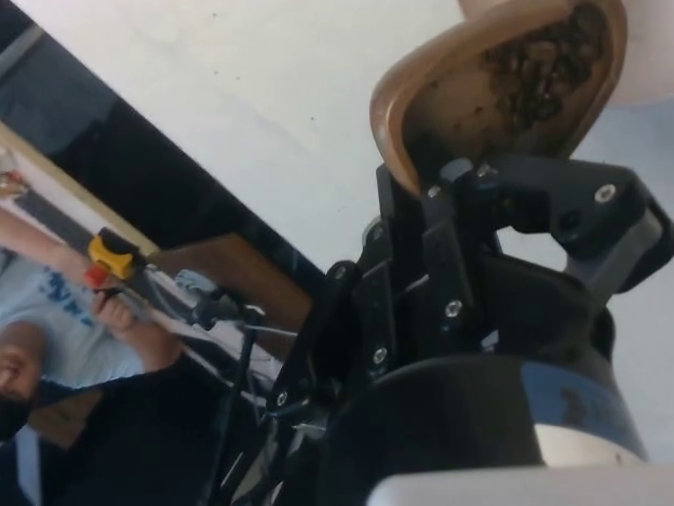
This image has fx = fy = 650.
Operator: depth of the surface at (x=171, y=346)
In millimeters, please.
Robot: 1775mm
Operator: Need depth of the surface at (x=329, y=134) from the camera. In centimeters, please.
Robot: 53.2cm
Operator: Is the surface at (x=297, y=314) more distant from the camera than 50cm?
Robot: yes
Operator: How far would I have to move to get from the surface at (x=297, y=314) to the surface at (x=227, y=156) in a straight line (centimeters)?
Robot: 44.6cm
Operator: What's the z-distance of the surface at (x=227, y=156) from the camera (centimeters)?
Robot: 65.2cm
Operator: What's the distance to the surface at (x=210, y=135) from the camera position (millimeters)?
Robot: 636mm
